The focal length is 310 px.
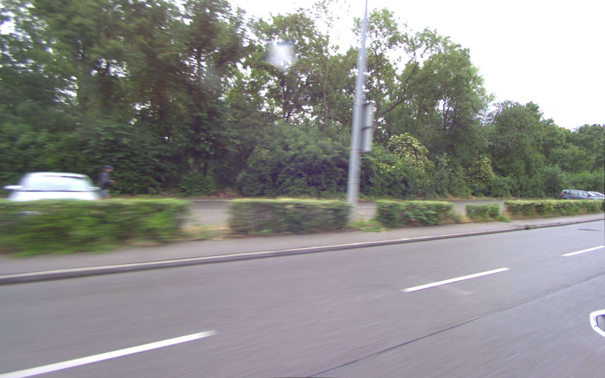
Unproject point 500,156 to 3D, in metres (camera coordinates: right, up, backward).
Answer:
(30.32, 5.22, -48.15)

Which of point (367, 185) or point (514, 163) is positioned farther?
point (514, 163)

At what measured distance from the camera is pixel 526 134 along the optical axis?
157 ft

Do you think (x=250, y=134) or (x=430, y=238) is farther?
(x=250, y=134)

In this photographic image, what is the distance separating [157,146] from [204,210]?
12.6 m

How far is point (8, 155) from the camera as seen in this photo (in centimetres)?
1798

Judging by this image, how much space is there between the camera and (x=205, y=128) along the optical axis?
23.6 metres

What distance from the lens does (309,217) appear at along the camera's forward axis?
31.1 ft

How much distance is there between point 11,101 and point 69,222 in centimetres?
2095

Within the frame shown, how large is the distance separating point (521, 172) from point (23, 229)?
5815cm

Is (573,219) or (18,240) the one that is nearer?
(18,240)

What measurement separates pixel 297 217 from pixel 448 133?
37.0m

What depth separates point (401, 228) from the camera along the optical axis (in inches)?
427

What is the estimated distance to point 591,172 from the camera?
163ft

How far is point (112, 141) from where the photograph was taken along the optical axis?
67.2ft

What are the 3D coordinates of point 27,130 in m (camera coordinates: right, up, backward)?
(-16.94, 3.56, -18.93)

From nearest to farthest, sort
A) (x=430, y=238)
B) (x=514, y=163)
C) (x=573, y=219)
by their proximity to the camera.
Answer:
1. (x=430, y=238)
2. (x=573, y=219)
3. (x=514, y=163)

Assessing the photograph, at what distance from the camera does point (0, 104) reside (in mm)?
19516

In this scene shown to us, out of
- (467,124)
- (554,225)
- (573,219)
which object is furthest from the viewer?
(467,124)

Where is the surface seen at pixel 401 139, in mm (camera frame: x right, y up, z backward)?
(10046, 5137, -32122)

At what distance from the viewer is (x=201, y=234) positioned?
774 cm

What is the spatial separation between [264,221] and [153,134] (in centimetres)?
2050

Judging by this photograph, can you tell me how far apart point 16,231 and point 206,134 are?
18.2m
